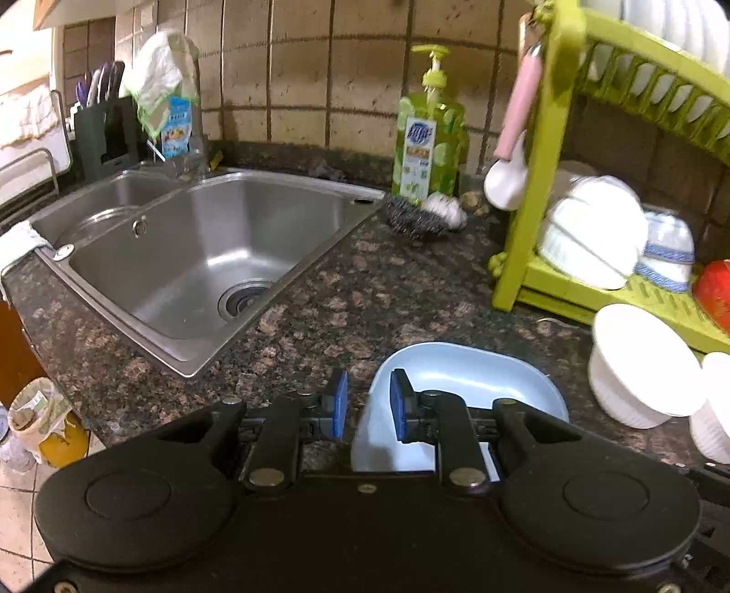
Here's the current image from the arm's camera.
1. Find the steel sink. Give the pixel, then the depth in cm. Answer NOT_FOUND if you can't see it.
x=205, y=256, 70.0cm
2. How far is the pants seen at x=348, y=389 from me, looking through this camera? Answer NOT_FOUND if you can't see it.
NOT_FOUND
3. How far off is the cloth seen at x=160, y=78 from whoever took this picture? Answer NOT_FOUND if you can't see it.
Looks like 39.7cm.
4. Could you estimate how far the green soap bottle is from the camera? Answer NOT_FOUND if you can't see it.
Estimated at 46.7cm.
5. How far is the knife block from where the picture was taken? Answer NOT_FOUND if you can't see it.
Estimated at 66.5cm.
6. Estimate how far from the lens the spot at x=344, y=72 is.
I'd estimate 54.1cm.
